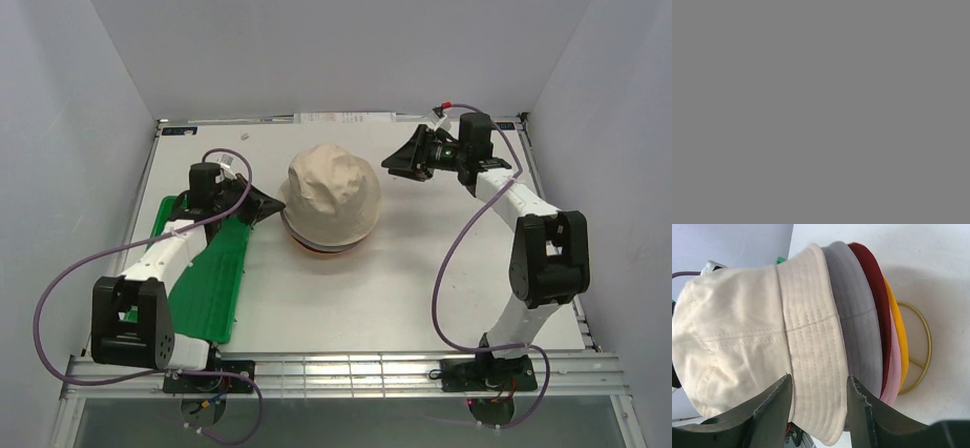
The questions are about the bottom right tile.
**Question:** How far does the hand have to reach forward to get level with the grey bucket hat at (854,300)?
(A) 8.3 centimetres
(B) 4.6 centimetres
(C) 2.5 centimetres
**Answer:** (A) 8.3 centimetres

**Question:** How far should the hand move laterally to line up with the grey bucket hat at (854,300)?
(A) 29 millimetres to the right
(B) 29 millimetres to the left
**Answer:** (A) 29 millimetres to the right

